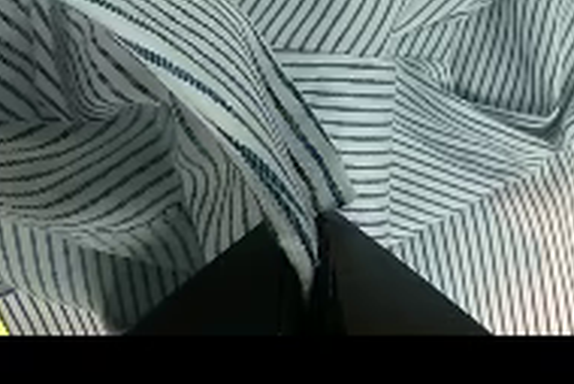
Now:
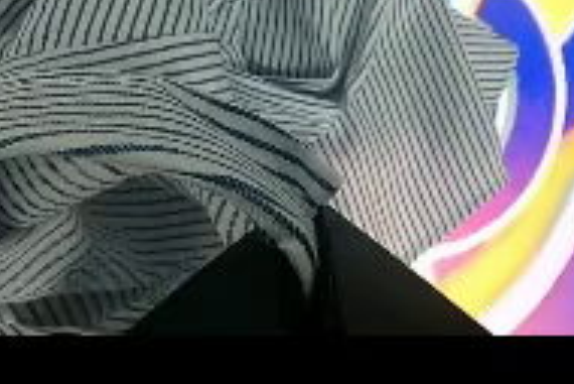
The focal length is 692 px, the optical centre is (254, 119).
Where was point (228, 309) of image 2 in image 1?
on the gripper
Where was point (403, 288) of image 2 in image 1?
on the gripper
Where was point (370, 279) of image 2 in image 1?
on the gripper
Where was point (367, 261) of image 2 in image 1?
on the gripper
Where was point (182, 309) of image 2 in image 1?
on the gripper
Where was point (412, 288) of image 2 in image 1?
on the gripper
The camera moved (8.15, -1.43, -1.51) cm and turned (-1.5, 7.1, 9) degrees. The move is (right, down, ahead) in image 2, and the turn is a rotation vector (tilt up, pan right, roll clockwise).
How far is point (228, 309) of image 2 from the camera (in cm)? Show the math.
In image 1: it moves with the camera, so can't triangulate
Estimated depth ≈ 10.8 cm
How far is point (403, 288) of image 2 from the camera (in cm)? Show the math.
In image 1: it moves with the camera, so can't triangulate
Estimated depth ≈ 11.7 cm
